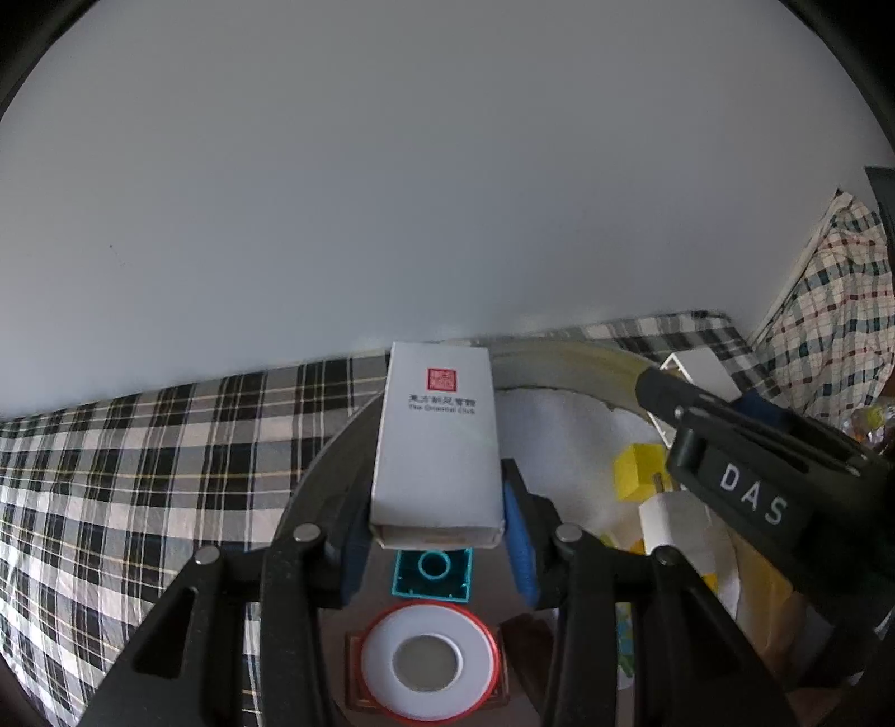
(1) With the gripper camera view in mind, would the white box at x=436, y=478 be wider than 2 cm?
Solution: yes
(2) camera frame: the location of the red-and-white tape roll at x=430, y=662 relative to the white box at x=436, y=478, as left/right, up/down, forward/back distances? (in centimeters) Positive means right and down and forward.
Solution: [-0.2, 8.0, 0.2]
